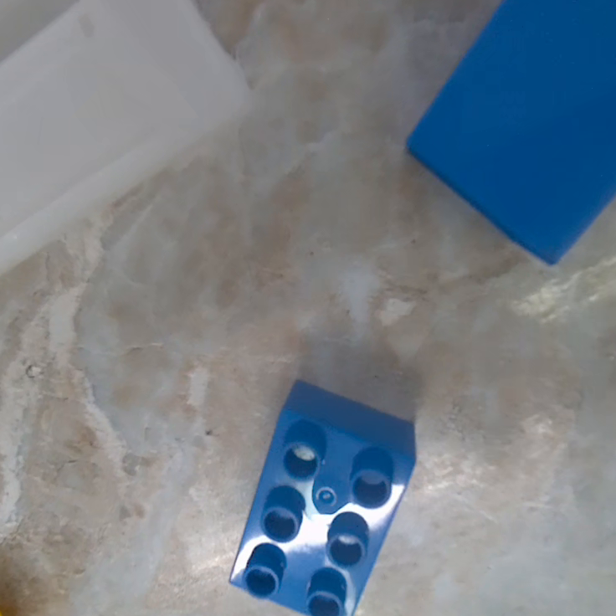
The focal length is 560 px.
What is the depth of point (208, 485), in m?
0.158
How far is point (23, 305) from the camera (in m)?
0.151
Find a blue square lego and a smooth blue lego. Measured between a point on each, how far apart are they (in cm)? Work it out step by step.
Blue square lego: pixel (341, 460), depth: about 12.7 cm
Smooth blue lego: pixel (608, 38), depth: about 8.4 cm
Offset across the image: about 7.5 cm
Depth offset = 12.7 - 8.4 = 4.3 cm
Distance = sqrt(offset across the image^2 + depth offset^2) = sqrt(7.5^2 + 4.3^2) = 8.6 cm
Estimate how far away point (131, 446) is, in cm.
15.8
